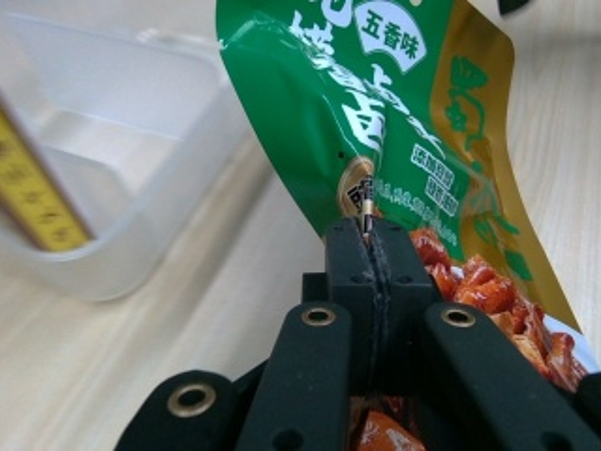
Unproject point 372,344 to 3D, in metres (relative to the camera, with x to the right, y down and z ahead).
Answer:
(0.015, 0.024, 0.081)

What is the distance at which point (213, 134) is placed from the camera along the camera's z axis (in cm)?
20.9

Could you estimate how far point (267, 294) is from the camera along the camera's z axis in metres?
0.194

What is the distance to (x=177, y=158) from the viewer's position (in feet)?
0.599

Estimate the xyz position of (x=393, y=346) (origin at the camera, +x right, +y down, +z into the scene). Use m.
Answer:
(0.019, 0.024, 0.080)

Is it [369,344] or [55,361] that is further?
[55,361]

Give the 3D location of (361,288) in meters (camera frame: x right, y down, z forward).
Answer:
(0.012, 0.012, 0.078)

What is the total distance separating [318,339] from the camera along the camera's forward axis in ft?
0.213

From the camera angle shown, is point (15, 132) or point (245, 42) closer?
point (245, 42)

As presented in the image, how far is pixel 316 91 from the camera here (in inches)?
4.49

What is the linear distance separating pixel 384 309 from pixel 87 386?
0.485ft

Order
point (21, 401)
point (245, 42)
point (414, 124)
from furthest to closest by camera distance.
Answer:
point (21, 401)
point (414, 124)
point (245, 42)

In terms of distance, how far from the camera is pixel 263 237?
213mm

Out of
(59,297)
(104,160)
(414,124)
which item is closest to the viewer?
(414,124)

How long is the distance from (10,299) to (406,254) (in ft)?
0.634

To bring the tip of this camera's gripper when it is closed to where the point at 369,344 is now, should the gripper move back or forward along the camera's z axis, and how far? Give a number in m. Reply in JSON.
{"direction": "back", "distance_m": 0.032}

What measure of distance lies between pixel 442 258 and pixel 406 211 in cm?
2.0

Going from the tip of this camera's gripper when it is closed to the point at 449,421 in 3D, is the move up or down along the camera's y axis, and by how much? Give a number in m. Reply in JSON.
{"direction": "down", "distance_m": 0.024}

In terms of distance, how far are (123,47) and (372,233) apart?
0.188m

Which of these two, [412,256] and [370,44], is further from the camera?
[370,44]

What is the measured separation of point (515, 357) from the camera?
59 millimetres

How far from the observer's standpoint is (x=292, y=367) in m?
0.059

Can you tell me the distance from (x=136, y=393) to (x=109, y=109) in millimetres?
176

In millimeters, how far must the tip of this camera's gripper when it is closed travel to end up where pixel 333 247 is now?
22

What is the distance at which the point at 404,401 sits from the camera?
0.275ft

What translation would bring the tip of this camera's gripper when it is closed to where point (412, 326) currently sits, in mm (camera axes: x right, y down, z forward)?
(5, 12, -34)

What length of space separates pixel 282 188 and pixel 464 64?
0.367ft
